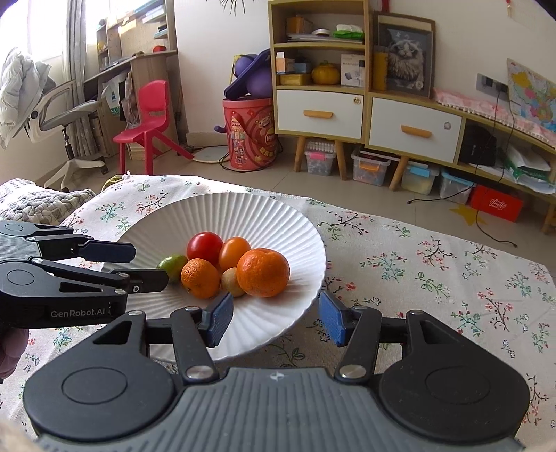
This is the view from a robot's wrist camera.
Input: Which side should I shove the green fruit at 174,263 from, left or right, so it slides out of the frame across the closer side edge?
A: right B: left
Output: A
Input: If I want to set a napkin beside the green fruit at 174,263 on the side facing the big orange at 263,270, which side of the green fruit at 174,263 is that in the image, left or right?
A: left B: right
Output: B
